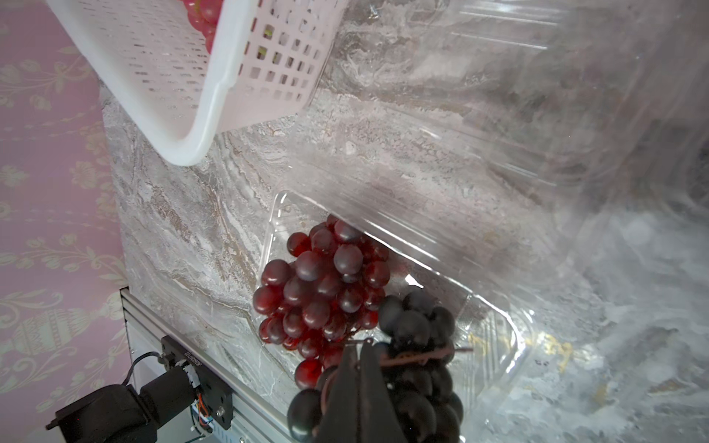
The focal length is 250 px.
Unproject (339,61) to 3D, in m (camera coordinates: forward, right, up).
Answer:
(0.197, -0.012, 0.115)

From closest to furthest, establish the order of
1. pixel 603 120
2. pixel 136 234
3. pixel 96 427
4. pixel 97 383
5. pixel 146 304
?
pixel 603 120 → pixel 96 427 → pixel 136 234 → pixel 146 304 → pixel 97 383

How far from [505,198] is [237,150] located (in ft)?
0.86

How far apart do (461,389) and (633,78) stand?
0.666ft

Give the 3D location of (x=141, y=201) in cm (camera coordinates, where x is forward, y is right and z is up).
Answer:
(42.8, -36.6, 2.5)

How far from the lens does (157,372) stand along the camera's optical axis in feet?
1.72

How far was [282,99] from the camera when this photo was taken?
178mm

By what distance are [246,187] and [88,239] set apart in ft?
1.62

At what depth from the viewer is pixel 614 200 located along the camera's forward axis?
129 millimetres

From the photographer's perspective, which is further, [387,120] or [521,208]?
[387,120]

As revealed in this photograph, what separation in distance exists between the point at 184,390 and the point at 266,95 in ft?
1.49

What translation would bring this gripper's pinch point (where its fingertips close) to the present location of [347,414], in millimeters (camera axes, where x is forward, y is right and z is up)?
(-30, -2, 2)

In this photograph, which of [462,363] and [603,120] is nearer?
[603,120]

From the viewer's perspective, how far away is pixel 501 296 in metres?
0.16

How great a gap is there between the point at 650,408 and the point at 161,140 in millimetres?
305

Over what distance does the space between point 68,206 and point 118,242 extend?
0.349 feet

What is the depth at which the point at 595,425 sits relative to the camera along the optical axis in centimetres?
14.9

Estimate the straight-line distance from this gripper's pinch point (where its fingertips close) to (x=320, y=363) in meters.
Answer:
0.09

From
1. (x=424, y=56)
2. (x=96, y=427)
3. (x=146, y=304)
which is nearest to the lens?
(x=424, y=56)

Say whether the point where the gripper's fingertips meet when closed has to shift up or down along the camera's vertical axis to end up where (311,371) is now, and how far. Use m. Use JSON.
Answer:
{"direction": "down", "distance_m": 0.045}

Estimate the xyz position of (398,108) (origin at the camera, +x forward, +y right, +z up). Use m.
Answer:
(0.178, 0.032, 0.072)

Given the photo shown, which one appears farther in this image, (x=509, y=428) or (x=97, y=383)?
(x=97, y=383)

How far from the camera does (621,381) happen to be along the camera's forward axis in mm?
139

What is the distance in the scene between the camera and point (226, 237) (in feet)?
1.03

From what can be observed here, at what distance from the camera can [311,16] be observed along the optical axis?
0.15 meters

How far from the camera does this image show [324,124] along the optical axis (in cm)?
21.3

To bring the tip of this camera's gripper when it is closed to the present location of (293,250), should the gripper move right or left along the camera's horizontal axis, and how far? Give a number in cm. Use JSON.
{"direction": "left", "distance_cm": 4.8}
